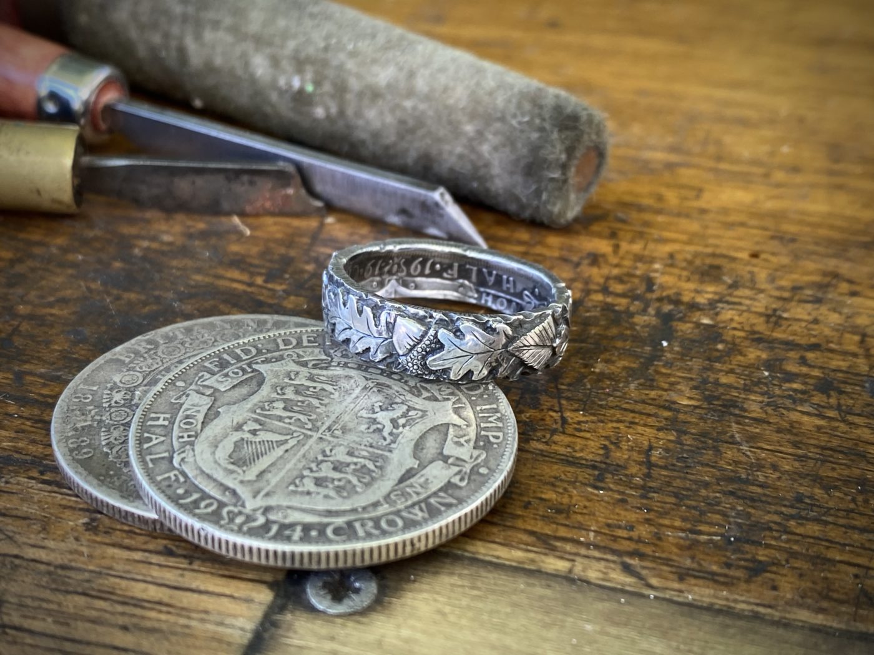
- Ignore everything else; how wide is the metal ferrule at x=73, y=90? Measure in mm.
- Roughly 10 millimetres
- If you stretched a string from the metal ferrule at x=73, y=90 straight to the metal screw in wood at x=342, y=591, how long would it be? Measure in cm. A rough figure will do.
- Roughly 8 centimetres
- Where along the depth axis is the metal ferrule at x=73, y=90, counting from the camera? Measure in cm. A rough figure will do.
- Roughly 17 centimetres
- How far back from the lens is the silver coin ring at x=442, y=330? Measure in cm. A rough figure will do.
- Roughly 13 centimetres
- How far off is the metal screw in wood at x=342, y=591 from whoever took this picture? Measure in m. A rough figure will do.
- Roughly 0.12 metres
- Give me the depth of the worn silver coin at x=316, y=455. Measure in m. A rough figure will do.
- Roughly 0.12 metres
